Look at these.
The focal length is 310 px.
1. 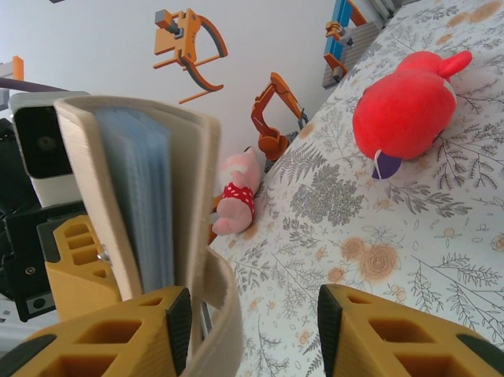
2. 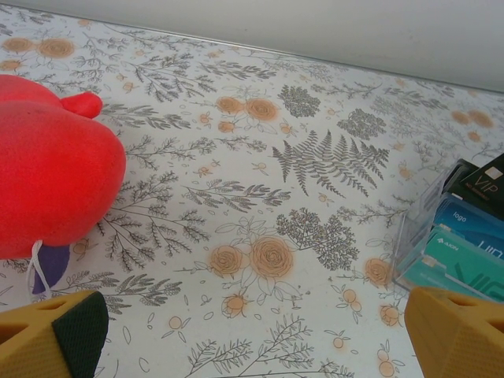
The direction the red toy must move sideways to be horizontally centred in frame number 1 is left.
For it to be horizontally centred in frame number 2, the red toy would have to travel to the right.
